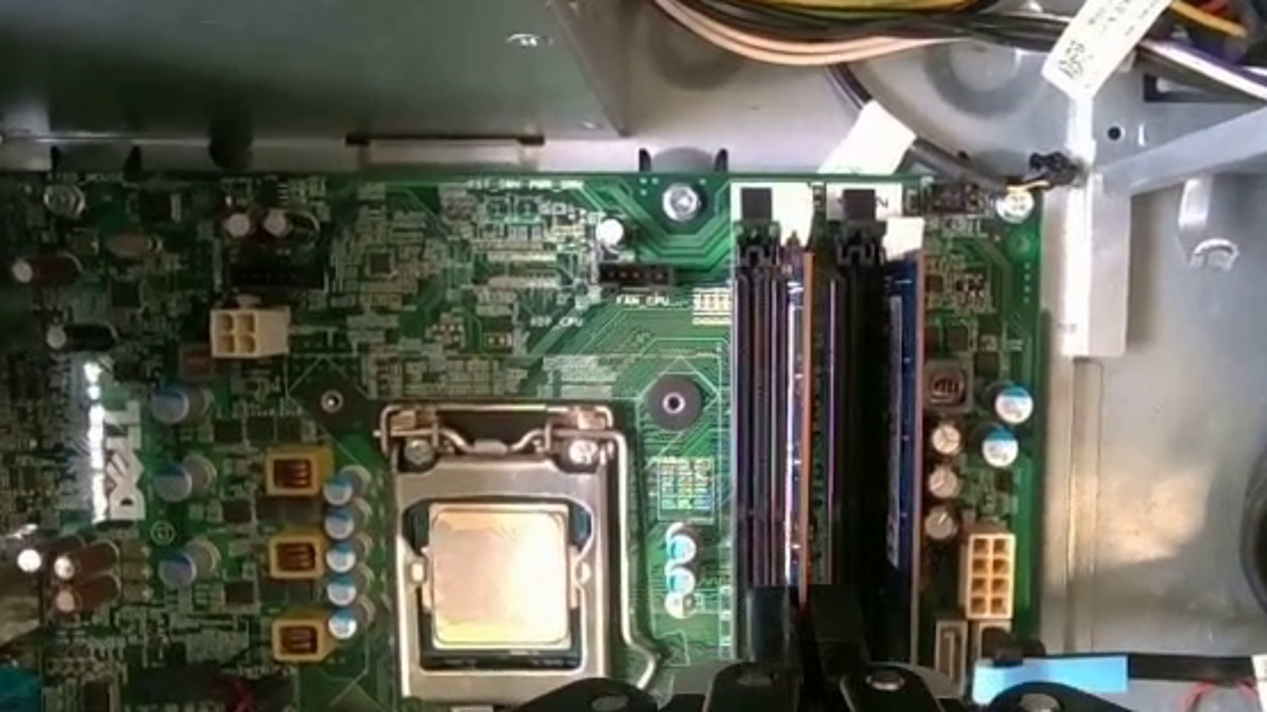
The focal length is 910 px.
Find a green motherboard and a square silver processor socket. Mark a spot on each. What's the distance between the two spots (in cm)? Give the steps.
Green motherboard: pixel (402, 455), depth ≈ 19.5 cm
Square silver processor socket: pixel (498, 557), depth ≈ 19.5 cm
Offset across the image ≈ 3.0 cm
Depth offset = 19.5 - 19.5 = 0.0 cm
Straight-line distance = √(offset across the image² + depth offset²) = √(3.0² + 0.0²) = 3.0 cm
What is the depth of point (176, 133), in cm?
19.4
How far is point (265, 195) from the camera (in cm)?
19.3
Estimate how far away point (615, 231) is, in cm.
19.2
